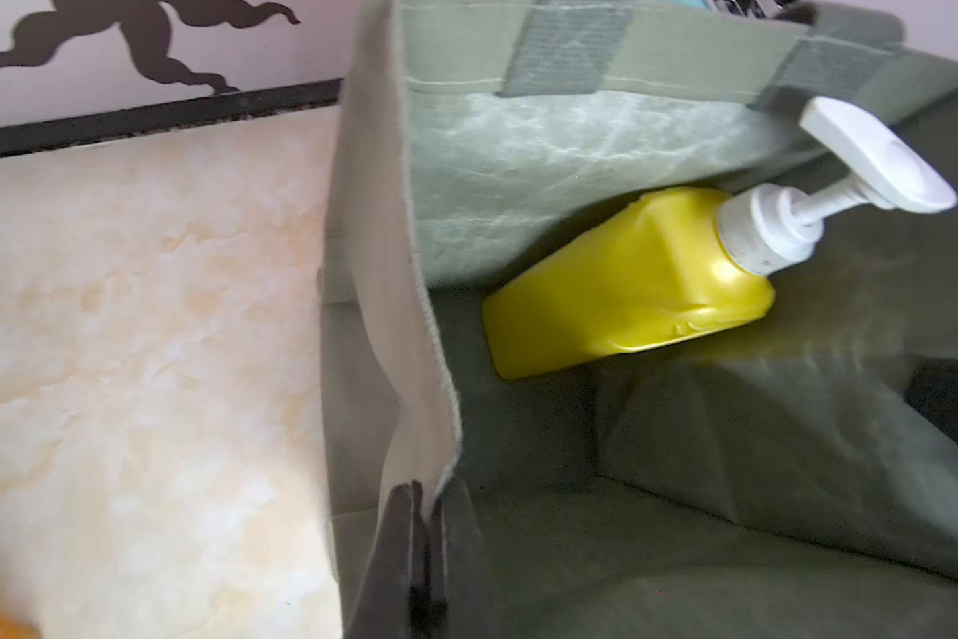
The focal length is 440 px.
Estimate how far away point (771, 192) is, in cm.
19.6
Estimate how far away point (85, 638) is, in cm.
26.3
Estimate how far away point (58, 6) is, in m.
0.301
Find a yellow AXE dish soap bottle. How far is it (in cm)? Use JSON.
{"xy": [659, 278], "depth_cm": 21.9}
